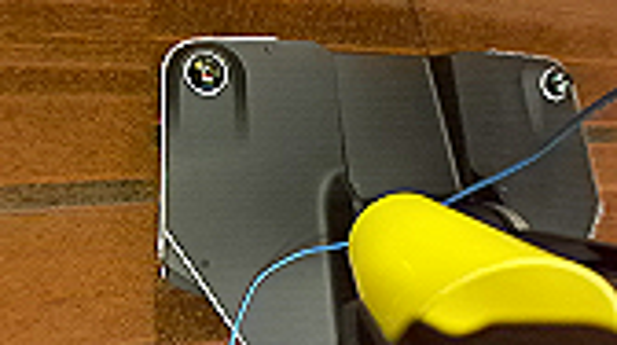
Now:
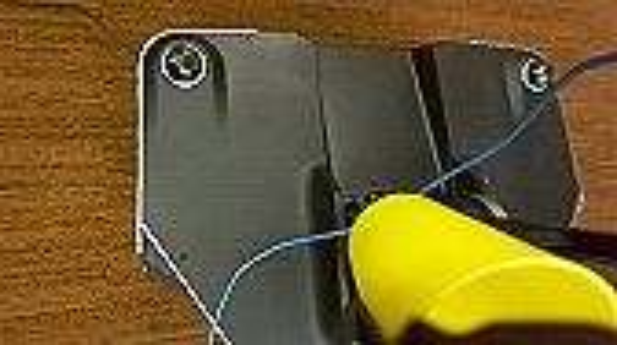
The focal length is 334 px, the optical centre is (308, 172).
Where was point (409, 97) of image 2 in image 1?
[427, 105]
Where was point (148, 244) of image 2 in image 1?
[170, 249]
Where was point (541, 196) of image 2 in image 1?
[560, 206]
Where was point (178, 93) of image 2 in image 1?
[199, 101]
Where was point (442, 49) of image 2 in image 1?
[461, 57]
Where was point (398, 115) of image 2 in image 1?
[416, 123]
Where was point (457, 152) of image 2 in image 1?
[475, 162]
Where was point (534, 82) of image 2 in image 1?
[552, 90]
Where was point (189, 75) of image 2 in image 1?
[211, 82]
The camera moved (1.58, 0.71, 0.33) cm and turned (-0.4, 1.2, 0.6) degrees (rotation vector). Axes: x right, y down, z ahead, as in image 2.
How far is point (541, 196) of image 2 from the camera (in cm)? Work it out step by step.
In image 1: (560, 206)
Lens distortion: small
Corrected for the turn = (560, 206) rotated by (0.4, -1.2, -0.6) degrees = (549, 201)
Shift in x = 549 - 541 = 8 px, too small to triangulate
Estimated depth ≈ 52.2 cm
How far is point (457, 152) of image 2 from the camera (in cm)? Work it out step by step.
In image 1: (475, 162)
Lens distortion: small
Corrected for the turn = (475, 162) rotated by (0.4, -1.2, -0.6) degrees = (466, 158)
Shift in x = 466 - 457 = 9 px, too small to triangulate
Estimated depth ≈ 49.5 cm
